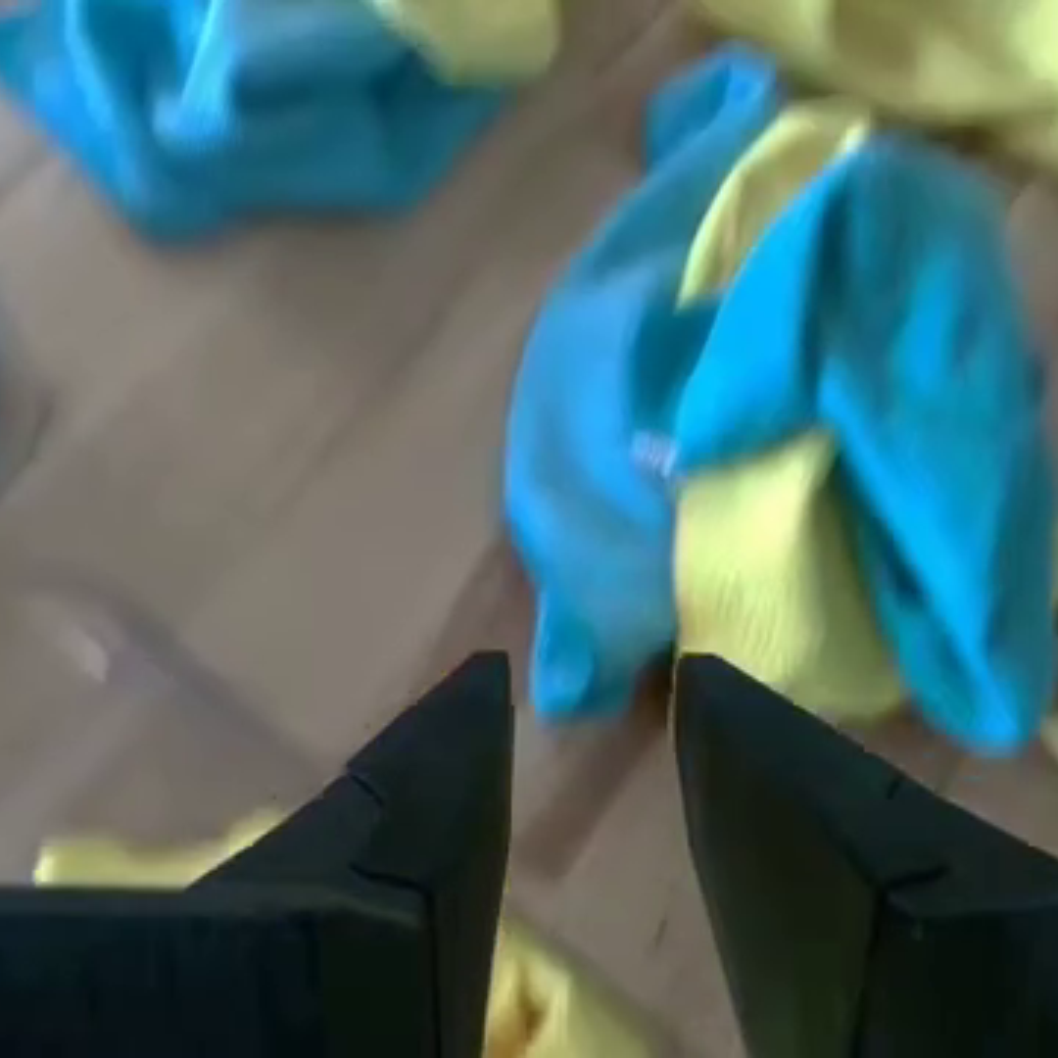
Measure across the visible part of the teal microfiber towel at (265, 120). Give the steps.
True size ~ 17.2 cm
Endpoints: (36, 120), (489, 120)
Apparent size = 489 - 36 = 453 px
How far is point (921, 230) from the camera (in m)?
0.303
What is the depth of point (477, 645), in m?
0.336
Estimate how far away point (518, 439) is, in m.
0.342
